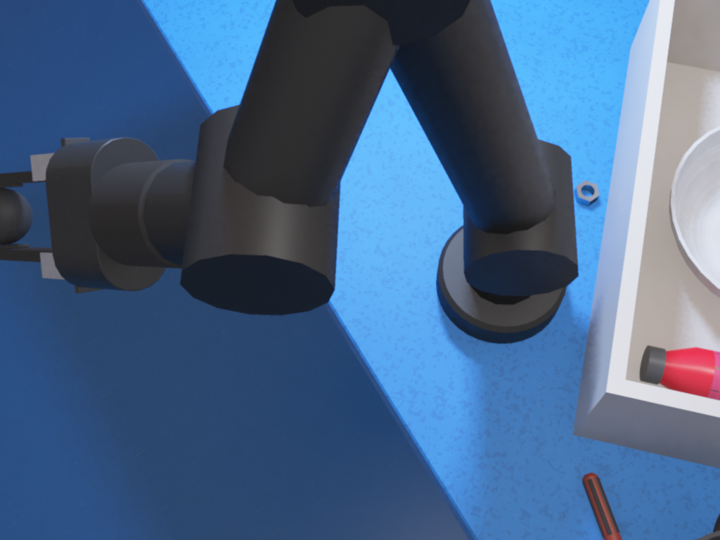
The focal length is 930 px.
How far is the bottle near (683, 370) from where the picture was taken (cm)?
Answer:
The depth is 73.8 cm.
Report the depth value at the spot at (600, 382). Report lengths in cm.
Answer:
About 68.1 cm from the camera.
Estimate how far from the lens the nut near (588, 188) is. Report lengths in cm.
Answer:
It's about 84.9 cm away.
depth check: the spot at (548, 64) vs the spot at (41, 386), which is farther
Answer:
My answer is the spot at (41, 386).
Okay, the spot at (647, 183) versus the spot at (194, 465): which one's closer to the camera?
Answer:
the spot at (647, 183)
